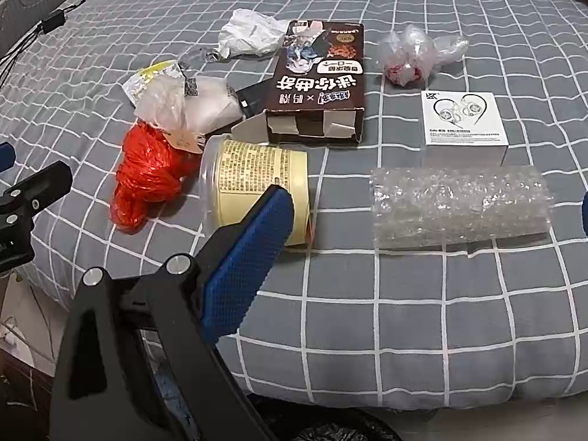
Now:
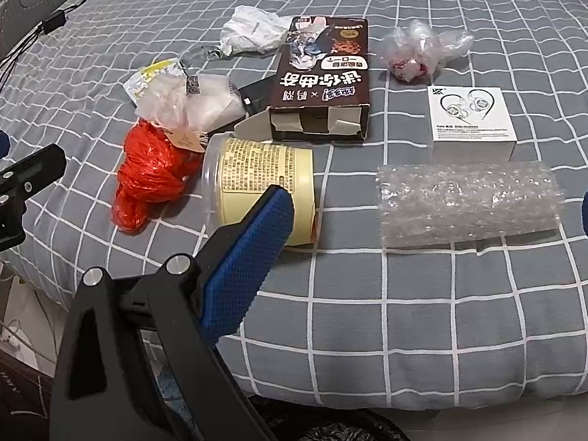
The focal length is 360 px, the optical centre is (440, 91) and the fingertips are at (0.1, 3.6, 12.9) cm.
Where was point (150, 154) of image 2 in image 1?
[149, 155]
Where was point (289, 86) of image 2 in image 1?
[285, 89]
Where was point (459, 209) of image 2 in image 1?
[449, 212]
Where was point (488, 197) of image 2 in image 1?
[479, 201]
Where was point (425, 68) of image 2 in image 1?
[419, 73]
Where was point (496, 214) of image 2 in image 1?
[486, 217]
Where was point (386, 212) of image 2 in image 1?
[379, 214]
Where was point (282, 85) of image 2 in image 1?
[279, 88]
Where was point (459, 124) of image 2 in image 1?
[451, 128]
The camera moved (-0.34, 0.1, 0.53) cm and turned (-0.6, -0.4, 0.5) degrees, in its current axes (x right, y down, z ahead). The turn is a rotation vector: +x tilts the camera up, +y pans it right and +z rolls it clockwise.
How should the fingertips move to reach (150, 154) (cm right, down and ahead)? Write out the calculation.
Match in image 1: (149, 155)
Lens distortion: too large to triangulate
Depth ≈ 21.7 cm
Right of the camera ≈ -23.5 cm
Down from the camera ≈ 5.1 cm
Offset = (right, down, depth) − fingertips = (-23.5, 5.1, 21.7) − (0.1, 3.6, 12.9) = (-23.6, 1.5, 8.8) cm
If I closed now, would that point be between the fingertips? no
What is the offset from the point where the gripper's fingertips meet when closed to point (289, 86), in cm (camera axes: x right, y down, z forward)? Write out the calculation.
Match in image 1: (285, 89)
Lens distortion: small
Without the rotation = (285, 89) rotated by (0.6, 0.4, -0.5) degrees = (288, 87)
Disparity in x = 288 − 289 = -1 px, too small to triangulate
Depth ≈ 30.2 cm
Right of the camera ≈ -13.5 cm
Down from the camera ≈ -0.5 cm
Offset = (right, down, depth) − fingertips = (-13.5, -0.5, 30.2) − (0.1, 3.6, 12.9) = (-13.6, -4.1, 17.3) cm
If I closed now, would that point be between the fingertips? no
